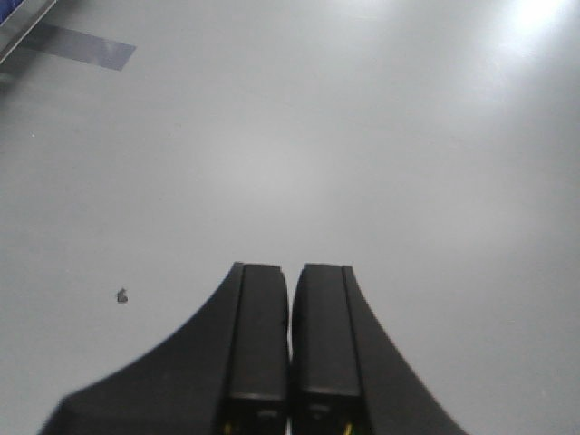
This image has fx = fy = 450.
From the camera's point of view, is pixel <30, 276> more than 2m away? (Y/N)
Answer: N
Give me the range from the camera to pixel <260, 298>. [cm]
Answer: 10cm
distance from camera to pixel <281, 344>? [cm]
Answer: 8cm
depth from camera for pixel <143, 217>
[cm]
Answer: 113cm
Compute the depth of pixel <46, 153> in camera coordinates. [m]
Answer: 1.03m
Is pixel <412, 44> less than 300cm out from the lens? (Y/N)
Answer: Y
